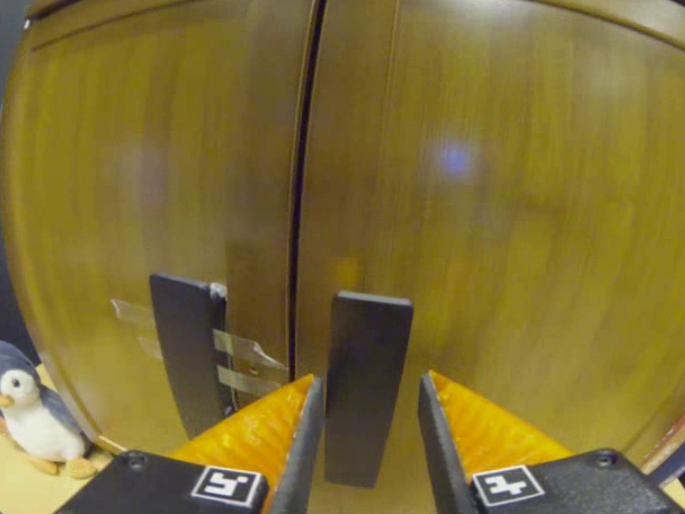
**In three-dimensional space, how far apart are point (x=301, y=171) and point (x=148, y=21)?
1: 0.14m
2: 0.28m**
1

**How far is point (x=292, y=171) from me, looking through this camera?
1: 0.78m
2: 0.15m
3: 0.26m
4: 0.45m**
2

**How far into the scene is point (x=301, y=171), counting from the camera?
1: 0.65m
2: 0.15m
3: 0.32m
4: 0.08m**
2

**How far back is point (x=148, y=21) relative to point (x=265, y=443), as seen by the camera?
1: 0.05m
2: 0.04m
3: 0.08m
4: 0.12m**
2

**what depth is point (x=162, y=51) at
1: 0.14m
2: 0.02m
3: 0.04m
4: 0.07m**
1

**Could you estimate how far point (x=441, y=336) is from the camera?
1: 0.64m
2: 0.41m
3: 0.26m
4: 0.17m**
4

